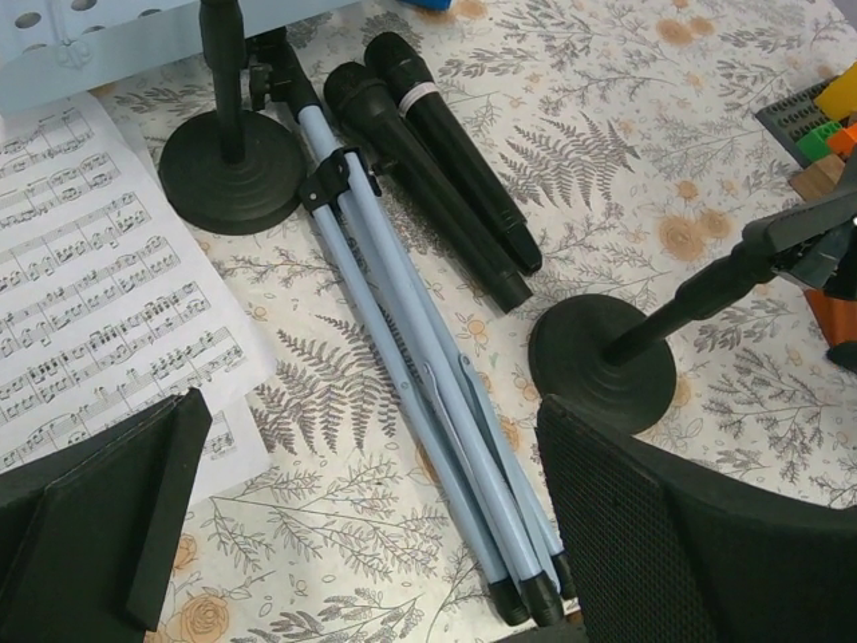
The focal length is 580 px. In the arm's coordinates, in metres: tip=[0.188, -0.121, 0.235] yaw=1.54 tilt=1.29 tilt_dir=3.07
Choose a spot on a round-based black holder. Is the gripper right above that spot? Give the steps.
Round-based black holder: pixel (619, 395)
Spot straight below the gripper: (311, 505)
Gap right in the image ≈ 0.210 m
Gap up in the image ≈ 0.076 m
Image right, in the arm's axes = (cos(yaw), sin(yaw)) = (cos(1.54), sin(1.54)) = (0.031, 1.000)
Image up, in the arm's axes = (-sin(yaw), cos(yaw)) = (-1.000, 0.031)
Move = gap right · image right + gap up · image up = 0.210 · (0.031, 1.000) + 0.076 · (-1.000, 0.031) = (-0.069, 0.212) m
Target = tip + move = (0.188, -0.121) + (-0.069, 0.212) = (0.119, 0.091) m
Distance to move = √((-0.069)² + 0.212²) = 0.223 m
Lined up (within 0.02 m)? 0.223 ≥ 0.02, so no
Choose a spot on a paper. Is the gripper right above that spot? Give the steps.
Paper: pixel (35, 304)
Spot straight below the gripper: (311, 505)
Gap right in the image ≈ -0.189 m
Gap up in the image ≈ 0.122 m
Image right, in the arm's axes = (cos(yaw), sin(yaw)) = (cos(1.54), sin(1.54)) = (0.031, 1.000)
Image up, in the arm's axes = (-sin(yaw), cos(yaw)) = (-1.000, 0.031)
Move = gap right · image right + gap up · image up = -0.189 · (0.031, 1.000) + 0.122 · (-1.000, 0.031) = (-0.128, -0.185) m
Target = tip + move = (0.188, -0.121) + (-0.128, -0.185) = (0.060, -0.306) m
Distance to move = √((-0.128)² + (-0.185)²) = 0.225 m
Lined up (within 0.02 m)? 0.225 ≥ 0.02, so no
